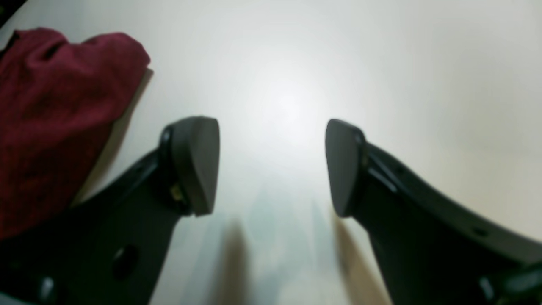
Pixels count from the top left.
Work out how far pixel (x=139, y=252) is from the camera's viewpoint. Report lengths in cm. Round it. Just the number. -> 7
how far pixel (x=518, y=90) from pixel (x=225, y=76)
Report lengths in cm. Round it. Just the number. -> 21
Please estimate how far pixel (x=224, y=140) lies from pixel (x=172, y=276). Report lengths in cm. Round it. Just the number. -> 9
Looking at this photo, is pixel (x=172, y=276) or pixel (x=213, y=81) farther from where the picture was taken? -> pixel (x=213, y=81)
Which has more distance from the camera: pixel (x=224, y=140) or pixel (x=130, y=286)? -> pixel (x=224, y=140)
